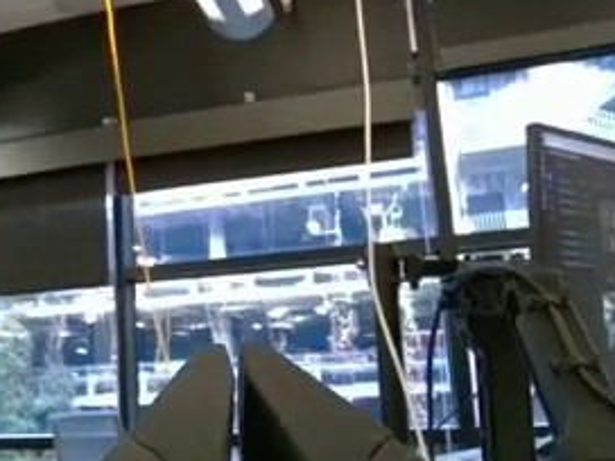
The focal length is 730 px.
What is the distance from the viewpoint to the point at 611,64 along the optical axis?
3.10 meters

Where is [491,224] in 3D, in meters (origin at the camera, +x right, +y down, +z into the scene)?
(0.696, -0.020, 3.061)

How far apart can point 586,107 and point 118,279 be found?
6.608ft

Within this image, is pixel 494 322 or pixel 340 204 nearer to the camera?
pixel 494 322

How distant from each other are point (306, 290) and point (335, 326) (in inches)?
7.52

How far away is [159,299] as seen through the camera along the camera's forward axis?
316.5 centimetres

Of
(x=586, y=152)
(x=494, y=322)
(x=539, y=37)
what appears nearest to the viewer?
(x=494, y=322)

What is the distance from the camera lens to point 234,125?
3.12 metres

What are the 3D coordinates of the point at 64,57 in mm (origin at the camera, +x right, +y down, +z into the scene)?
(-1120, -802, 3250)

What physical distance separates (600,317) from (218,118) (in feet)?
7.52

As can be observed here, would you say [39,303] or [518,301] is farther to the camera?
[39,303]

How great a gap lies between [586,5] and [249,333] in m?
1.82

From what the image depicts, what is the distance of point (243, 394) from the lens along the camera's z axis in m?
0.09

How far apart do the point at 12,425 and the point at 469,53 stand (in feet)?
8.24

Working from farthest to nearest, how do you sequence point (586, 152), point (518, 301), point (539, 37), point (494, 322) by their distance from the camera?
point (539, 37)
point (586, 152)
point (494, 322)
point (518, 301)

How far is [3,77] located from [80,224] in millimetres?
812

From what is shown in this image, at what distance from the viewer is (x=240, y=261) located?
3148mm

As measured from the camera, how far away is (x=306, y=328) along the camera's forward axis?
3.12 m

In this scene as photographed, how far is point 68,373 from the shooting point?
314.2 centimetres

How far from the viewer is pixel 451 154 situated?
10.213 ft

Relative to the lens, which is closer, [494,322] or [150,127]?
[494,322]

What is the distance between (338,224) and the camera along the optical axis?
313.1 cm

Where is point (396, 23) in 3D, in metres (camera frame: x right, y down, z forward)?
(0.342, -0.837, 3.108)
